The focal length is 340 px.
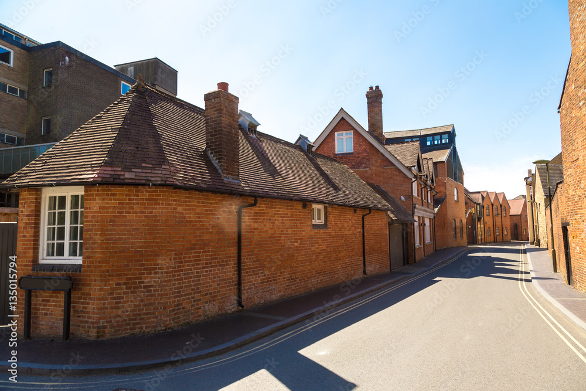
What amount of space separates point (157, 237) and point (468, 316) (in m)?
7.82

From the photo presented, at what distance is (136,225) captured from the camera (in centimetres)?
691

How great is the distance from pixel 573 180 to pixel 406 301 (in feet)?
22.6

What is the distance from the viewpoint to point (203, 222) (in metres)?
8.00

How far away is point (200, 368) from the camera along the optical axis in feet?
17.9

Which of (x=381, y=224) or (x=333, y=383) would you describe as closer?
(x=333, y=383)

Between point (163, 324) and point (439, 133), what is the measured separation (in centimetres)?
4891

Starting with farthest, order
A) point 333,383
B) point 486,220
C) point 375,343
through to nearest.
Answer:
point 486,220 > point 375,343 > point 333,383

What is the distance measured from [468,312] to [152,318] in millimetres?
7901

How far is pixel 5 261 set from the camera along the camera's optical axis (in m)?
7.50

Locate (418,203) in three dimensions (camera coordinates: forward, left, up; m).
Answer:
(24.41, -9.04, -0.59)

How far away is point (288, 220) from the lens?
10875mm

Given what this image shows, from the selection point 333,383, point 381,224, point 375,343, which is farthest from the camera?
point 381,224

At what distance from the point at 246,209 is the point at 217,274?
6.44 feet

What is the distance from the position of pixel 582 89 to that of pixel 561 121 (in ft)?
8.59

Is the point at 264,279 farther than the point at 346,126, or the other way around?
the point at 346,126

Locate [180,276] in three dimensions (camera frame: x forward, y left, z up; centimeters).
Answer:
(743, 247, -179)

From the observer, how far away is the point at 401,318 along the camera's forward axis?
27.7 feet

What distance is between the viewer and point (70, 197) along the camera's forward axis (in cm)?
718

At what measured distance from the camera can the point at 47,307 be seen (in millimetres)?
6840

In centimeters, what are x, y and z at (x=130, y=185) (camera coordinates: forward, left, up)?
(692, 333, 20)

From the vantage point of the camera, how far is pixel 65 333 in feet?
21.6
